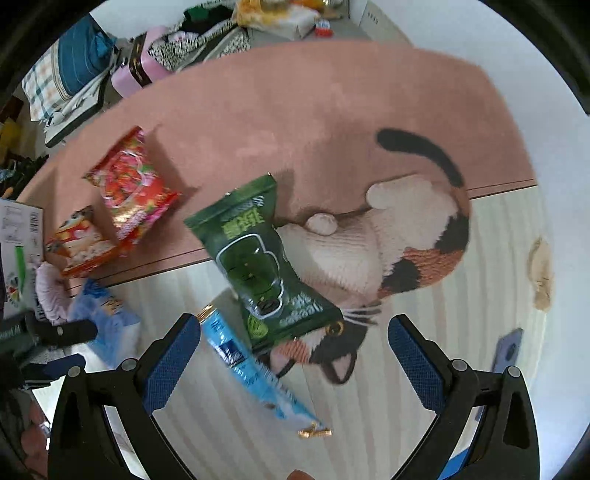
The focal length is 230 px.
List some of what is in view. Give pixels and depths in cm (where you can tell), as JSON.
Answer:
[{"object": "pink suitcase", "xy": [136, 69]}, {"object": "green snack bag", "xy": [261, 263], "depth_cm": 16.5}, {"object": "red bag", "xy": [133, 185], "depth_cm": 16.8}, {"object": "light blue packet", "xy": [254, 369], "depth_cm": 18.6}]

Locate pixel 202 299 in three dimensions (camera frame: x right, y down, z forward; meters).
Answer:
(-0.084, 0.046, 0.199)

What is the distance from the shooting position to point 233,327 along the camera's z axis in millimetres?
199

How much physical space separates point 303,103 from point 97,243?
263 mm

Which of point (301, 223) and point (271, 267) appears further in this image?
point (301, 223)

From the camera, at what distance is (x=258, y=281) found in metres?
0.17

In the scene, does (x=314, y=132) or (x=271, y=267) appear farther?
(x=314, y=132)

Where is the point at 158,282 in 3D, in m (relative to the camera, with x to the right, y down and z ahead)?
(-0.134, 0.032, 0.198)

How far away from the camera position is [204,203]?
0.654 ft

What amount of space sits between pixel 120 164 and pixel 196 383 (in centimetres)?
24.3

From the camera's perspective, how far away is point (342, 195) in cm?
20.3

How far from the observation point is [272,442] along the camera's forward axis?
0.20 meters

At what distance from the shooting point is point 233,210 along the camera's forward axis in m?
0.16

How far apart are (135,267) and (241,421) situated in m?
0.21

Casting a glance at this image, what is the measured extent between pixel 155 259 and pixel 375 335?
0.760 ft

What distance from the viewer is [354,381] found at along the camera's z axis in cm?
20.4

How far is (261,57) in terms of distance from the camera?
198mm
